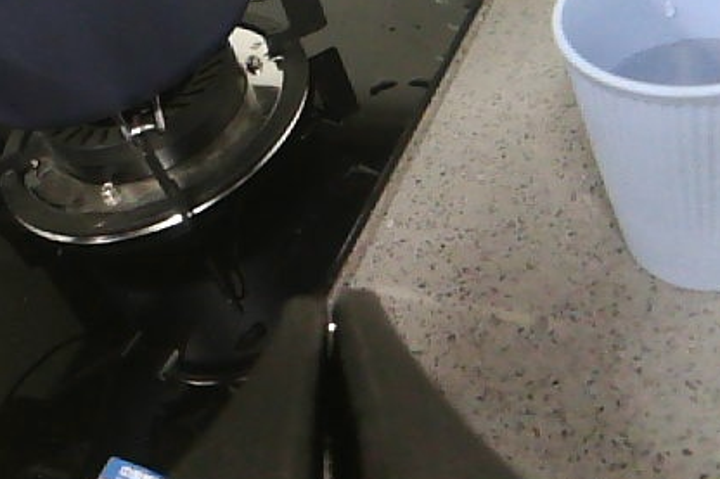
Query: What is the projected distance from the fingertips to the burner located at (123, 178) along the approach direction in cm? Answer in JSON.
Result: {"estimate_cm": 28.8}
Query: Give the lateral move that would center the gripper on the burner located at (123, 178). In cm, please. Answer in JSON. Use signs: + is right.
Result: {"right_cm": -10.2}
